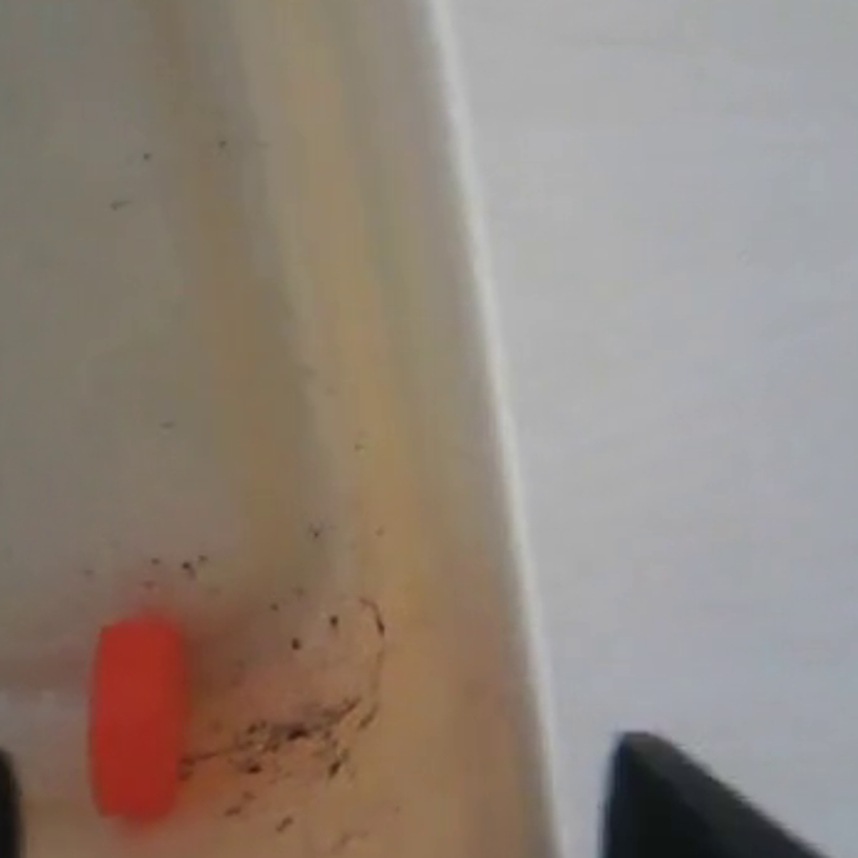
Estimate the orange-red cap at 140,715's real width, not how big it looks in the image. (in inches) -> It measures about 0.7 in.
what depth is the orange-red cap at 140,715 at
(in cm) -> It's about 22.2 cm away.
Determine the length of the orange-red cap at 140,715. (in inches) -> around 1.5 in
